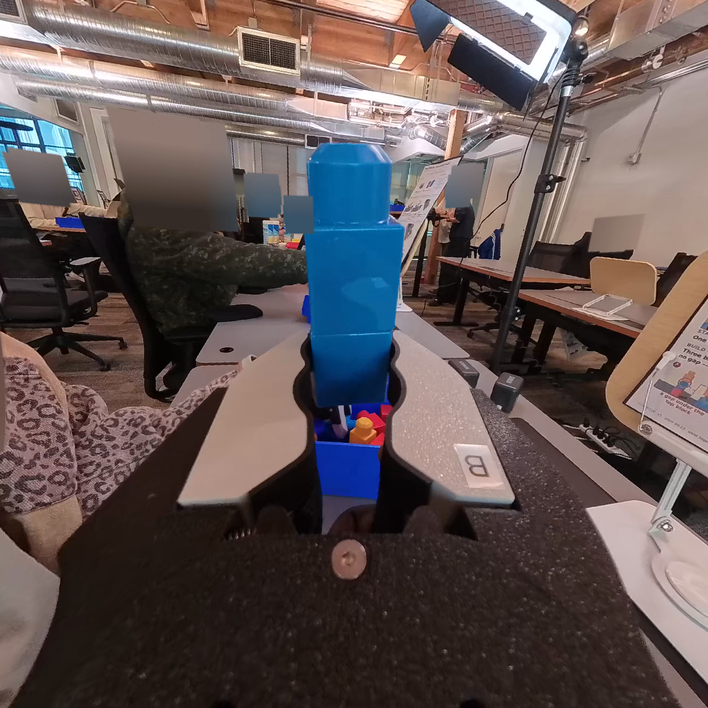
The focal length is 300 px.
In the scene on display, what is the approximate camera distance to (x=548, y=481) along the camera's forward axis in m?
0.068

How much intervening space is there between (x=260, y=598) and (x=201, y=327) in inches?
43.68

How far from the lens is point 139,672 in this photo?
0.039 metres

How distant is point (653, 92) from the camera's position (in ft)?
12.476

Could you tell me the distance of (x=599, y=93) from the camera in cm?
386.3

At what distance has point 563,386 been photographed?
2.273m

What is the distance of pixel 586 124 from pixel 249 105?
5.397m

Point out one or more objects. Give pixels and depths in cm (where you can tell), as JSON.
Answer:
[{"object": "leopard-print sleeve", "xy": [58, 421], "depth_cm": 28.6}, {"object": "light stand", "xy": [536, 231]}, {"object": "seated person", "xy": [198, 276], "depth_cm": 90.9}, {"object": "bin", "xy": [347, 475], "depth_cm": 37.9}]

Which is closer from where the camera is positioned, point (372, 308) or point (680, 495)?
point (372, 308)

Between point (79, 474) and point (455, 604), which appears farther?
point (79, 474)

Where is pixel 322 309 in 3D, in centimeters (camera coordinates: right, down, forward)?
(-1.1, -1.6, 10.5)

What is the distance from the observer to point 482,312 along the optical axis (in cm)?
421.2

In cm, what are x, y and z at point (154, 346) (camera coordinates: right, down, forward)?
(-70.1, -2.7, 104.3)

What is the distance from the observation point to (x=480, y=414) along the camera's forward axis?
8.5 centimetres

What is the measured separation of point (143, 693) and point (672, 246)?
5.491 m

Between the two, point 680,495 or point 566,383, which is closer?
point 680,495

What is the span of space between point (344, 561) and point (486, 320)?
13.632 feet

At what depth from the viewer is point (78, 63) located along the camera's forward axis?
13.325 ft
